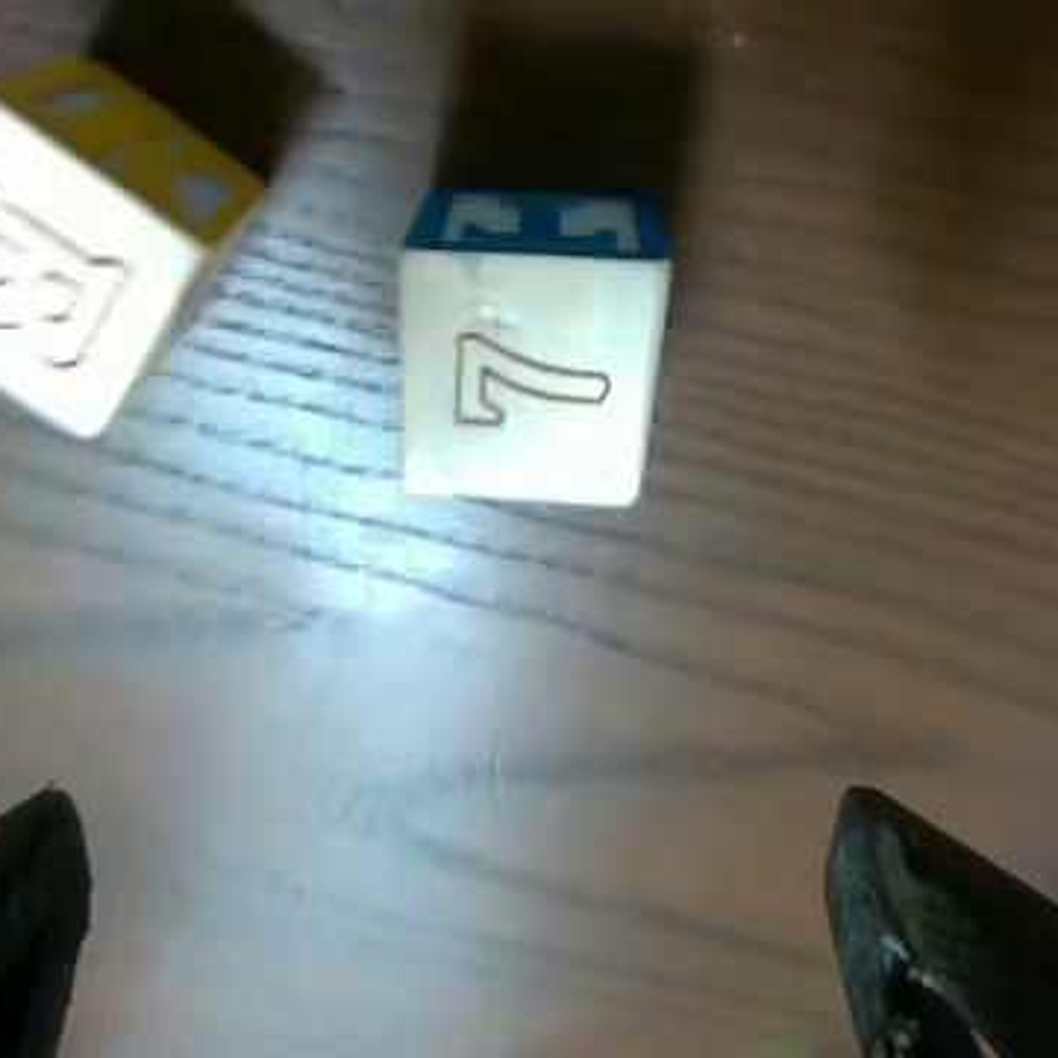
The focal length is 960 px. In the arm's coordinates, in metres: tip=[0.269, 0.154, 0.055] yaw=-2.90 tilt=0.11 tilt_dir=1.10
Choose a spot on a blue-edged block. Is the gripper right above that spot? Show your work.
Blue-edged block: pixel (536, 348)
Going straight down, the gripper lands at: (476, 534)
Error right in the picture ≈ 0.007 m
Error up in the picture ≈ 0.041 m
Picture right, in the arm's axes = (cos(yaw), sin(yaw)) = (cos(-2.90), sin(-2.90)) = (-0.971, -0.239)
Picture up, in the arm's axes = (-sin(yaw), cos(yaw)) = (0.239, -0.971)
Move = error right × picture right + error up × picture up = 0.007 × (-0.971, -0.239) + 0.041 × (0.239, -0.971) = (0.003, -0.041) m
Target = tip + move = (0.269, 0.154) + (0.003, -0.041) = (0.272, 0.113) m
Length of the move = √(0.003² + (-0.041)²) = 0.041 m
Lined up (within 0.02 m)? 0.041 ≥ 0.02, so no
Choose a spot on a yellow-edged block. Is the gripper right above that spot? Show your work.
Yellow-edged block: pixel (72, 251)
Going straight down, the gripper lands at: (476, 534)
Error right in the picture ≈ -0.044 m
Error up in the picture ≈ 0.052 m
Picture right, in the arm's axes = (cos(yaw), sin(yaw)) = (cos(-2.90), sin(-2.90)) = (-0.971, -0.239)
Picture up, in the arm's axes = (-sin(yaw), cos(yaw)) = (0.239, -0.971)
Move = error right × picture right + error up × picture up = -0.044 × (-0.971, -0.239) + 0.052 × (0.239, -0.971) = (0.055, -0.040) m
Target = tip + move = (0.269, 0.154) + (0.055, -0.040) = (0.324, 0.114) m
Length of the move = √(0.055² + (-0.040)²) = 0.068 m
Lined up (within 0.02 m)? 0.068 ≥ 0.02, so no
